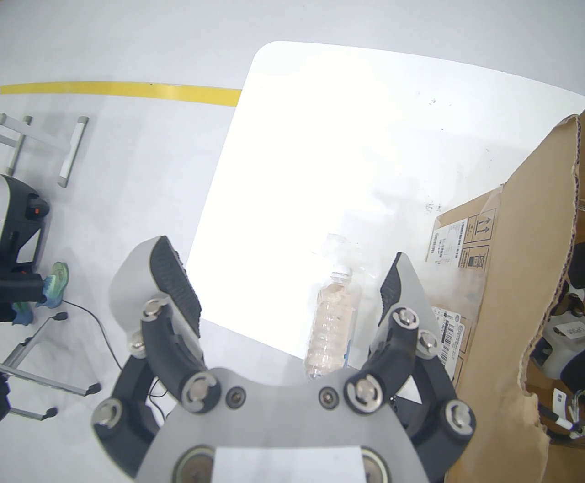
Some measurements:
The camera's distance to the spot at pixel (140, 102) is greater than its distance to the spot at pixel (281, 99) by 0.836 metres.
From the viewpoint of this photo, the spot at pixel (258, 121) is 0.436 metres away.
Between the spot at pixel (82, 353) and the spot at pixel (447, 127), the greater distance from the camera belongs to the spot at pixel (82, 353).
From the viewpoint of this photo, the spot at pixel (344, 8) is 1.069 metres away.
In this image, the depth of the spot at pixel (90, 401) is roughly 1.132 metres.
